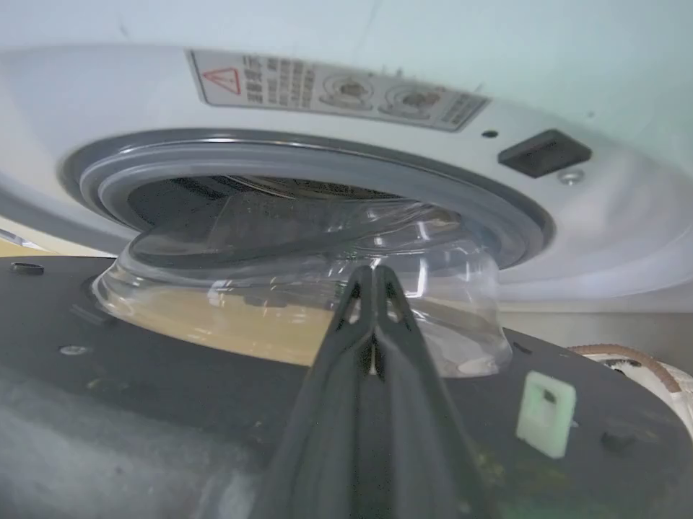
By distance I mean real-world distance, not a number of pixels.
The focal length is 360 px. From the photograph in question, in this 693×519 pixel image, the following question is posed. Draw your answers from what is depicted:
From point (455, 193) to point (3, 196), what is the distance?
0.973ft

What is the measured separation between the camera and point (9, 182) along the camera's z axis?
0.215m

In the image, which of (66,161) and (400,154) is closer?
(400,154)

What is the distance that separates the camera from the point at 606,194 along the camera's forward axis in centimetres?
14.0

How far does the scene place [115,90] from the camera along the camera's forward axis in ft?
0.363

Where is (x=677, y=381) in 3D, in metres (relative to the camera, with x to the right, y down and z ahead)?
(0.324, 0.120, 0.320)

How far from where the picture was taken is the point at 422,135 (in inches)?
4.61

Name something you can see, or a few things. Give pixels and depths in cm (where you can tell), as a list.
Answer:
- pale latch (545, 411)
- grey gasket (310, 154): 13.4 cm

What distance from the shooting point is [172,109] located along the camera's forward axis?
11.9 centimetres

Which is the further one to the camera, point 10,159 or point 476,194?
point 10,159

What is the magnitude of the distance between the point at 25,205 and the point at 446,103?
311 millimetres

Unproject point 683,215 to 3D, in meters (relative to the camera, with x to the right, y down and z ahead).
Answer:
(0.154, -0.020, 0.149)

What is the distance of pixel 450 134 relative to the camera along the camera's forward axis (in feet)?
0.374

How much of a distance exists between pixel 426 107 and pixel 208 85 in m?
0.064

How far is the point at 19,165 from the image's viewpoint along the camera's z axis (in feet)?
0.611

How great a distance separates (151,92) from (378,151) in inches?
2.97

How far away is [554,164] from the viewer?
0.122 m

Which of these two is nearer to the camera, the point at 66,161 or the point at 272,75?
the point at 272,75
